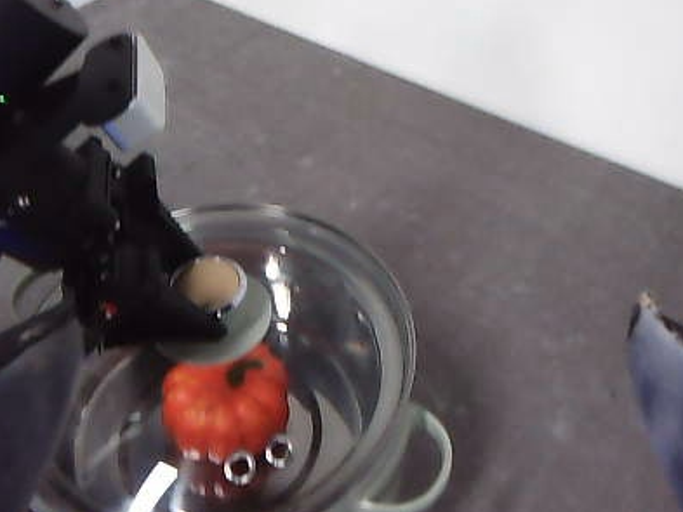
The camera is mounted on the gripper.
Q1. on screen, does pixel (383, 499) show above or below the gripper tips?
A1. below

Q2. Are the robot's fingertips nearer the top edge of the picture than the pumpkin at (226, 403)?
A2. yes

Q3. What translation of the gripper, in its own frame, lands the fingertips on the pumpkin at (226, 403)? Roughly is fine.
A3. left by 8 cm, down by 24 cm and forward by 29 cm

